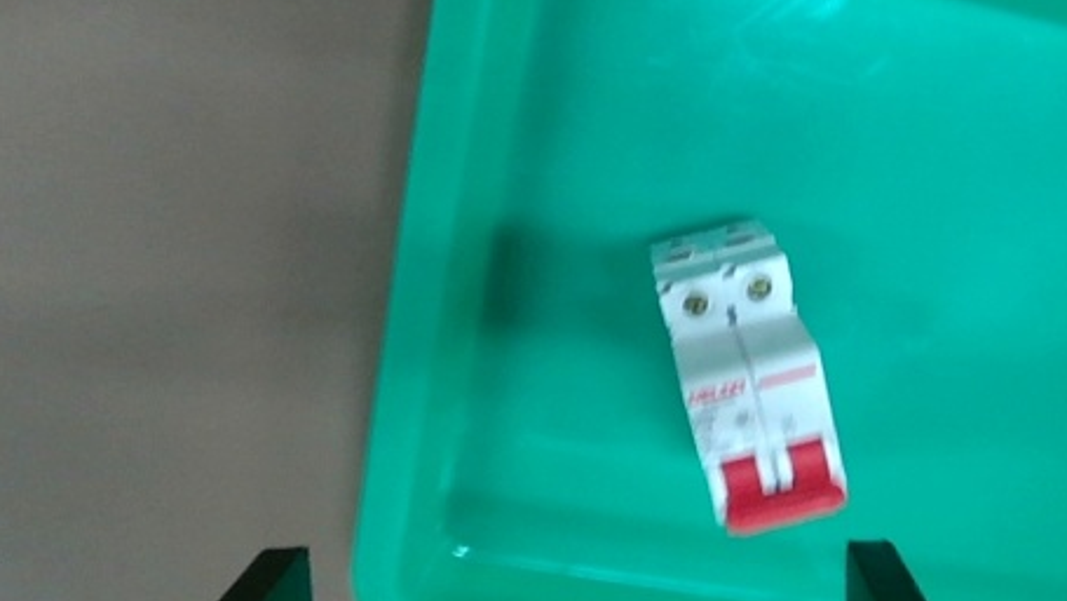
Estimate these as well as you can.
What's the actual width across the breaker located at (744, 402)?
1) 169 millimeters 2) 36 millimeters 3) 16 millimeters 4) 78 millimeters

2)

Estimate, in the real 3D scene, the distance from the breaker located at (744, 402) to the green tray located at (589, 17).
1) 72 millimeters 2) 116 millimeters 3) 187 millimeters 4) 45 millimeters

2)

How long is the breaker located at (744, 402) from one end to the other?
1) 328 millimeters 2) 44 millimeters 3) 168 millimeters 4) 86 millimeters

4)

the depth at the breaker located at (744, 402)?
1) 228 millimeters 2) 1924 millimeters 3) 946 millimeters 4) 465 millimeters

1)

